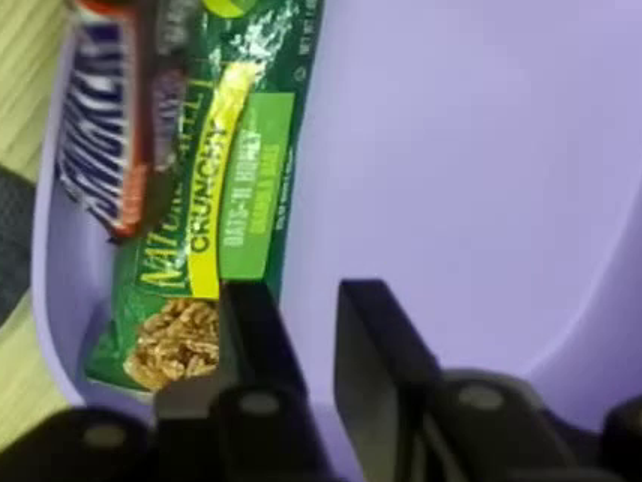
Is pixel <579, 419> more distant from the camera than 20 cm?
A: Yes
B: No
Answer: A: Yes
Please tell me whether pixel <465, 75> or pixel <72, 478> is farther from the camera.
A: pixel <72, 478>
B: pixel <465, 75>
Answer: B: pixel <465, 75>
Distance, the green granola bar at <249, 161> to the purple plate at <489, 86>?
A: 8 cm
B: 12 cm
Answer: A: 8 cm
